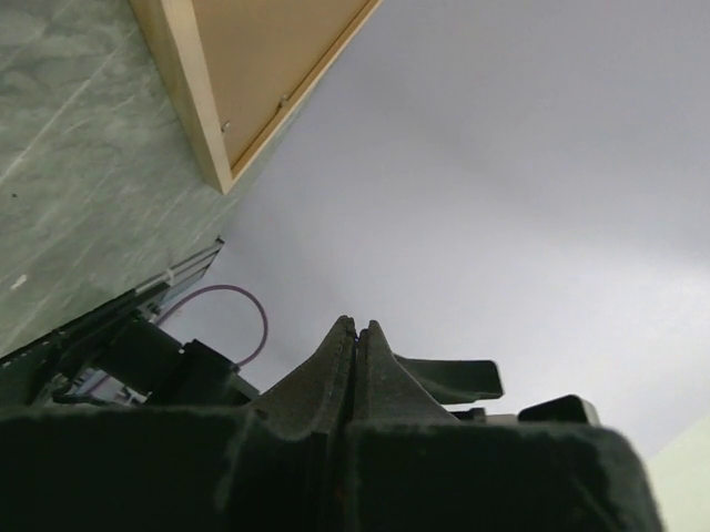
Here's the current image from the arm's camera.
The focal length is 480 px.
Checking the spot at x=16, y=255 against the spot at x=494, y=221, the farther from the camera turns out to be the spot at x=494, y=221.
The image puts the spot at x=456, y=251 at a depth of 733 millimetres.
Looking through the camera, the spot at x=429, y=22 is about 666 millimetres away.
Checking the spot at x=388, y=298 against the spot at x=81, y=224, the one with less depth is the spot at x=81, y=224.
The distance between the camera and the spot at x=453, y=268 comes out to 740 millimetres.
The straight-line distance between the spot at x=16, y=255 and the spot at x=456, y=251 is 585 millimetres.
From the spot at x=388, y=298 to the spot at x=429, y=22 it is 407 millimetres.
